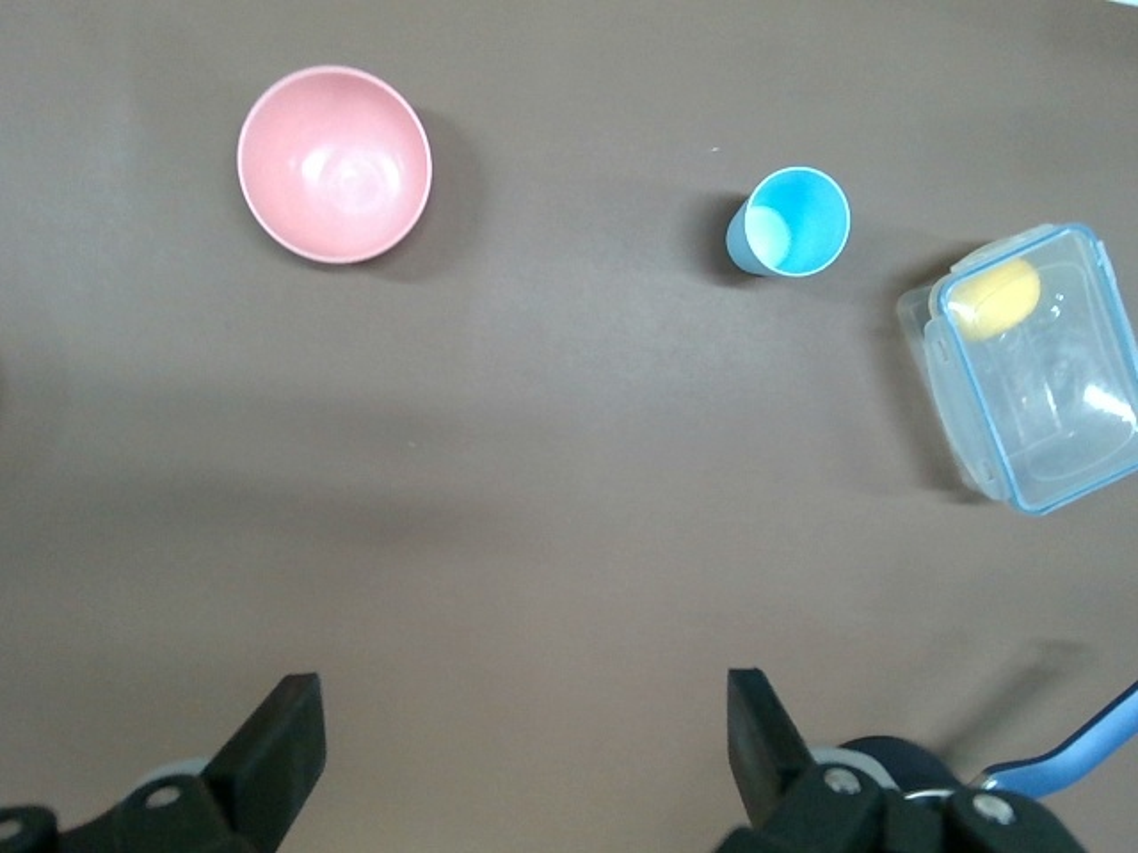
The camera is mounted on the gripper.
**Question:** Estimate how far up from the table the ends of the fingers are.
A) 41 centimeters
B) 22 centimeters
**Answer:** A)

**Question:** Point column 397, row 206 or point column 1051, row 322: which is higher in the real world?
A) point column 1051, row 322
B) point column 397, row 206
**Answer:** A)

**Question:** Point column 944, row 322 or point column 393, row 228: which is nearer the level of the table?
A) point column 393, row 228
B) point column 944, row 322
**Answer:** A)

